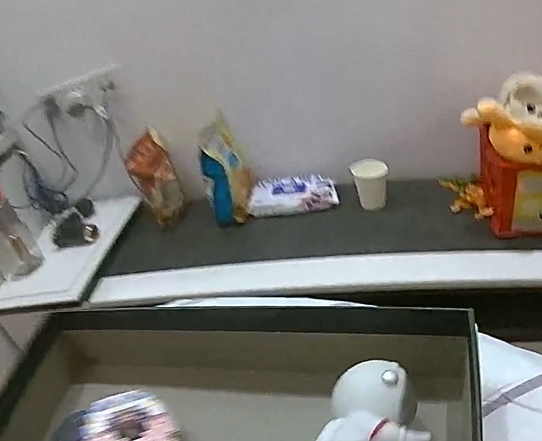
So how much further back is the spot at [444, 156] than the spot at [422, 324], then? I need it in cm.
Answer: About 81.0 centimetres
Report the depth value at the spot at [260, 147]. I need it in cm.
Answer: About 112.1 centimetres
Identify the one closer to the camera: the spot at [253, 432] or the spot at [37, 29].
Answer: The spot at [253, 432]
